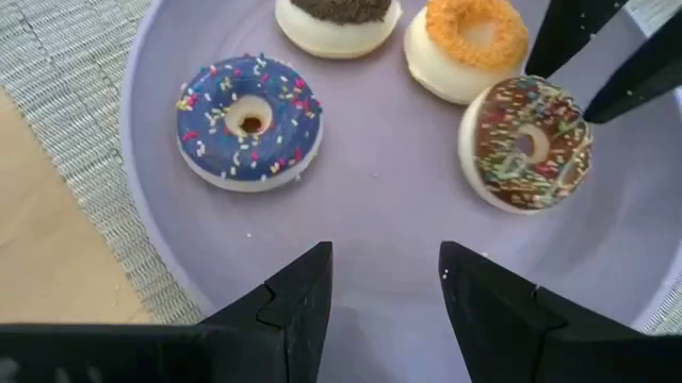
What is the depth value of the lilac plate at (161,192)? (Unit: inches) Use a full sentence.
From the viewpoint of this photo, the lilac plate at (161,192) is 4.0in away.
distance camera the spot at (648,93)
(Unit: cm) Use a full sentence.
From the viewpoint of this photo, the spot at (648,93) is 10.1cm away.
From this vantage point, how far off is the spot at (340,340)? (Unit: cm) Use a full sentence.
The camera sees the spot at (340,340) at a depth of 10.3cm.
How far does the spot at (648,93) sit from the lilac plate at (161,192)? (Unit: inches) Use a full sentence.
A string stretched from the lilac plate at (161,192) to the spot at (648,93) would measure 5.8in.
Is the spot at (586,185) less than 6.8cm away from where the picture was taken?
nope
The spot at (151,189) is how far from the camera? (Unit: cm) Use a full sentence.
The camera sees the spot at (151,189) at a depth of 9.9cm.
